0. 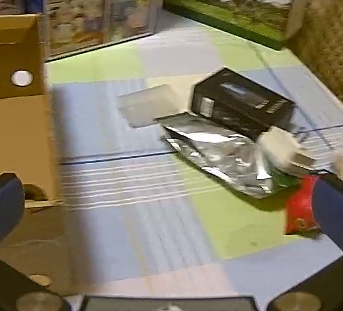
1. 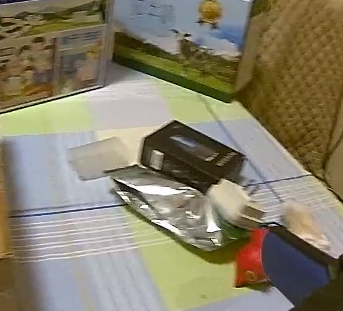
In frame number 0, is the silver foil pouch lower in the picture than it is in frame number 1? No
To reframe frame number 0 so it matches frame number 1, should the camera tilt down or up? Up
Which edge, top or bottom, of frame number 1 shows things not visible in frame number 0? Top
